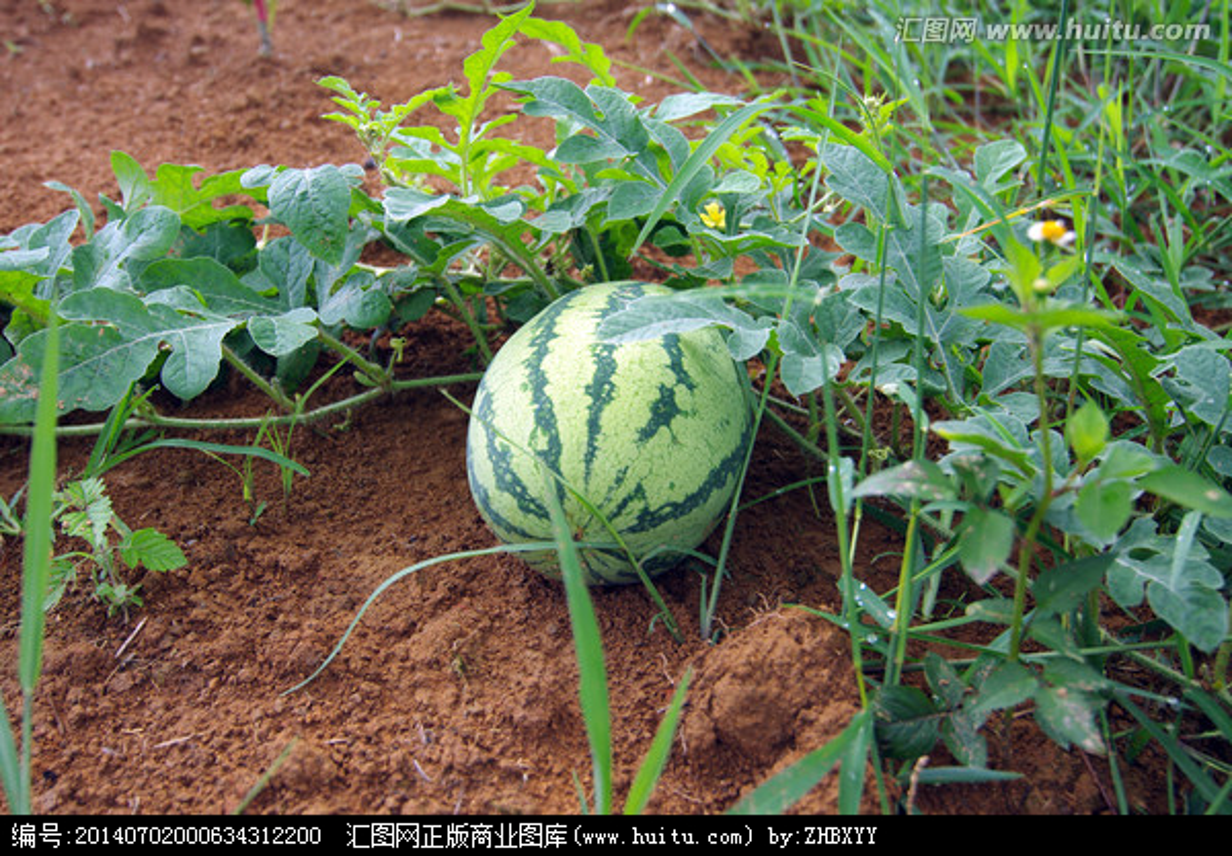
The point at column 463, row 653 lies at roughly 94.2 cm from the camera.
The camera depth at the watermelon at column 608, row 438 is 91.0 cm.
The grass blade at column 586, row 653 lies at roughly 71.6 cm from the camera.
The point at column 272, row 542 appears at a camera distance of 106.1 cm.
In this image, the depth of the point at column 284, row 514 is roughly 109.3 cm.
